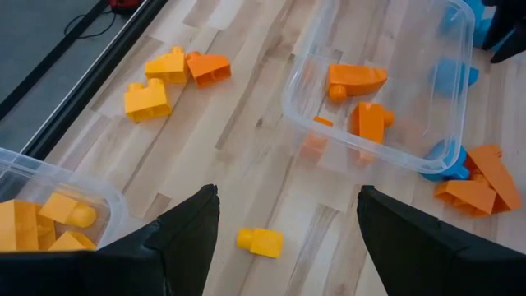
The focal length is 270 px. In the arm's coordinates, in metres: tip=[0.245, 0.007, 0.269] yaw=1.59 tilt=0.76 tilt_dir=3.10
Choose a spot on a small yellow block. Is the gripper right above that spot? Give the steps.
Small yellow block: pixel (260, 241)
Where the gripper would land: (264, 243)
Offset right in the picture ≈ -0.006 m
Offset up in the picture ≈ 0.003 m
Picture right, in the arm's axes = (cos(yaw), sin(yaw)) = (cos(1.59), sin(1.59)) = (-0.019, 1.000)
Picture up, in the arm's axes = (-sin(yaw), cos(yaw)) = (-1.000, -0.019)
Move = offset right × picture right + offset up × picture up = -0.006 × (-0.019, 1.000) + 0.003 × (-1.000, -0.019) = (-0.003, -0.006) m
New position = tip + move = (0.245, 0.007) + (-0.003, -0.006) = (0.242, 0.001) m
Distance to move = √((-0.003)² + (-0.006)²) = 0.007 m
Lined up (within 0.02 m)? 0.007 < 0.02, so yes
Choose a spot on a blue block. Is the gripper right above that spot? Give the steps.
Blue block: pixel (457, 173)
Where the gripper would land: (264, 243)
Offset right in the picture ≈ 0.279 m
Offset up in the picture ≈ 0.095 m
Picture right, in the arm's axes = (cos(yaw), sin(yaw)) = (cos(1.59), sin(1.59)) = (-0.019, 1.000)
Picture up, in the arm's axes = (-sin(yaw), cos(yaw)) = (-1.000, -0.019)
Move = offset right × picture right + offset up × picture up = 0.279 × (-0.019, 1.000) + 0.095 × (-1.000, -0.019) = (-0.100, 0.277) m
New position = tip + move = (0.245, 0.007) + (-0.100, 0.277) = (0.145, 0.284) m
Distance to move = √((-0.100)² + 0.277²) = 0.294 m
Lined up (within 0.02 m)? 0.294 ≥ 0.02, so no
